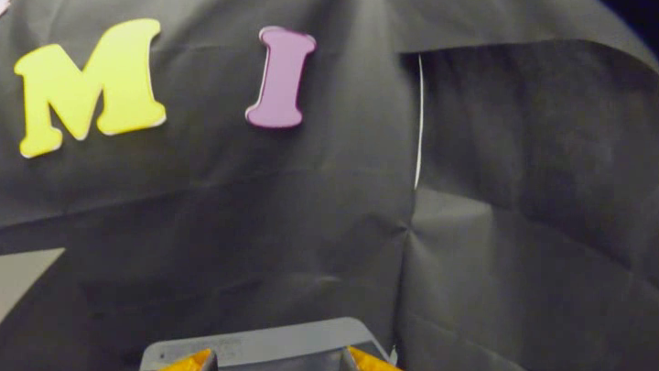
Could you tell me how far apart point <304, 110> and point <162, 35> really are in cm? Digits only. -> 40.6
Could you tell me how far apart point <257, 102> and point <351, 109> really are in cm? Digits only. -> 22.9
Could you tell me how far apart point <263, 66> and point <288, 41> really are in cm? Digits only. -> 10.1
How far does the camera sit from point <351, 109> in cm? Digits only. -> 72.5
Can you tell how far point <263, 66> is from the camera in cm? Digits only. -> 62.3
